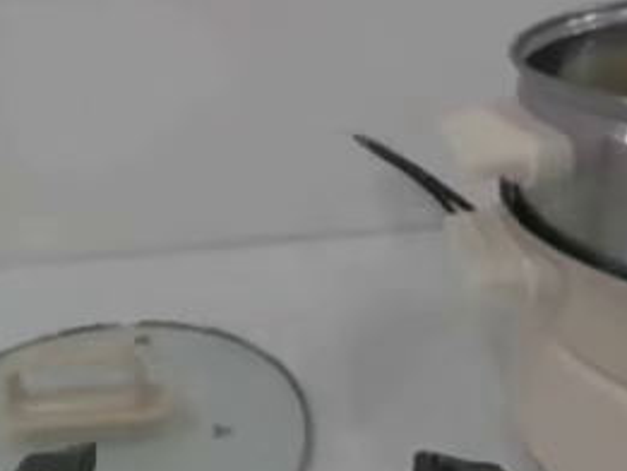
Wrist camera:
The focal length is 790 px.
Q: So how far is the spot at (x=315, y=231) from the spot at (x=6, y=150)?
A: 21.9 in
B: 11.3 in
C: 5.8 in
A: B
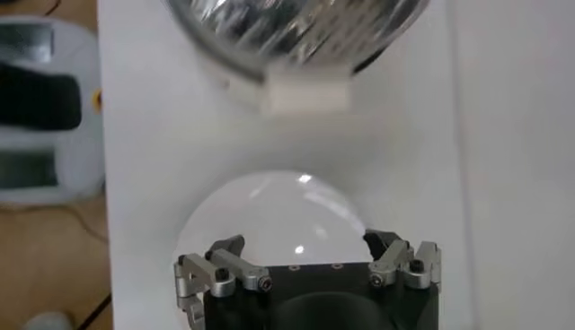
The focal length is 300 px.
Q: So how far is the spot at (x=274, y=258) from the spot at (x=178, y=106)?
A: 5.6 in
B: 2.9 in
C: 1.5 in
D: 11.1 in
A: D
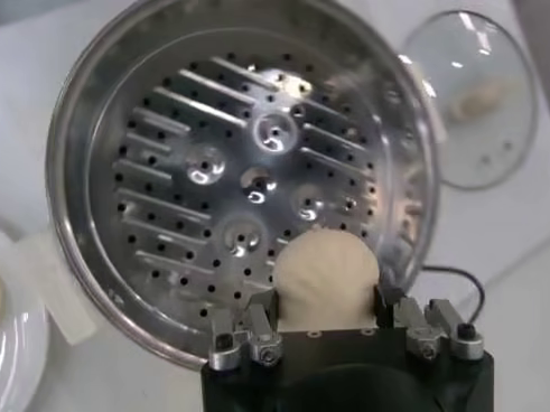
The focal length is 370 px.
Q: So how far is the spot at (x=206, y=166) from the spot at (x=411, y=265)?
A: 25.9 in
B: 7.9 in
C: 14.3 in
D: 47.1 in
A: B
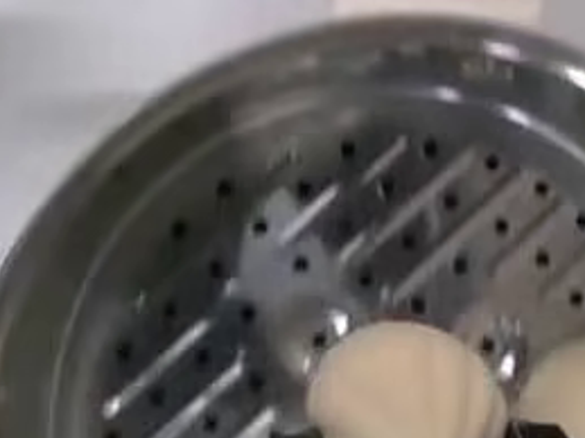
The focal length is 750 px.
Q: So how far is the spot at (x=276, y=276) from the spot at (x=360, y=208)?
A: 0.8 in
B: 1.8 in
C: 1.2 in
D: 2.7 in
A: B
